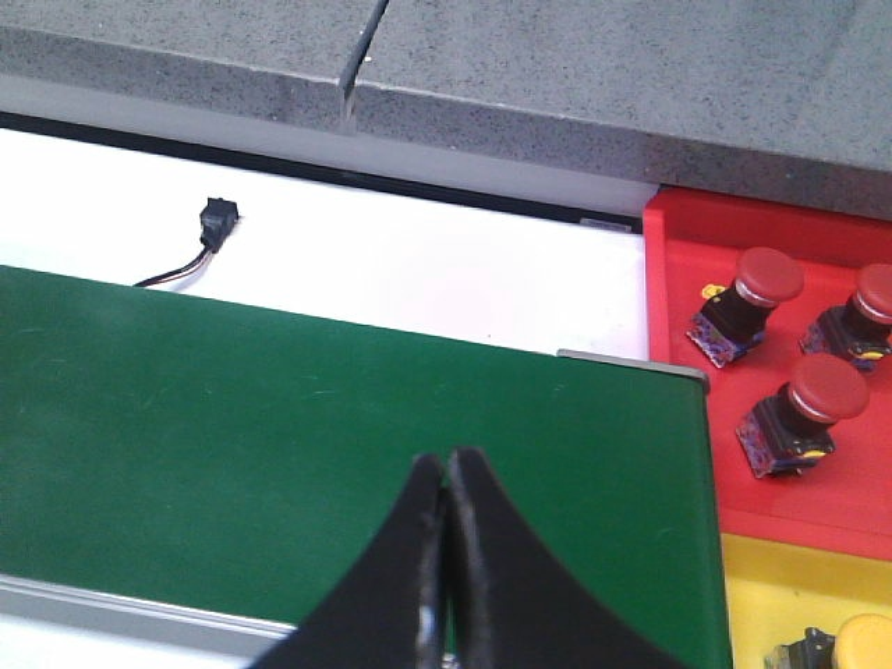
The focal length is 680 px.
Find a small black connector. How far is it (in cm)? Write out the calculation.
Position in the image: (220, 212)
Edge pixels: (205, 244), (226, 201)
Span in pixels = sqrt((226 - 205)**2 + (244 - 201)**2) = 48 px
Actual span ~ 3.4 cm
Distance = focal length * actual span / span in pixels = 680 * 3.4 / 48 = 48.2 cm
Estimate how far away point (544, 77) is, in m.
0.46
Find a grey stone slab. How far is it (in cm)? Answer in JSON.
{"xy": [744, 98], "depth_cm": 46.6}
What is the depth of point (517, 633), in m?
0.06
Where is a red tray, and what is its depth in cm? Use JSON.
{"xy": [834, 508], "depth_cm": 38.5}
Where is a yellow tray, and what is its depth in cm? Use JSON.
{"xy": [788, 588], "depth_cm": 35.6}
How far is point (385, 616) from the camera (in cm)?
6.8
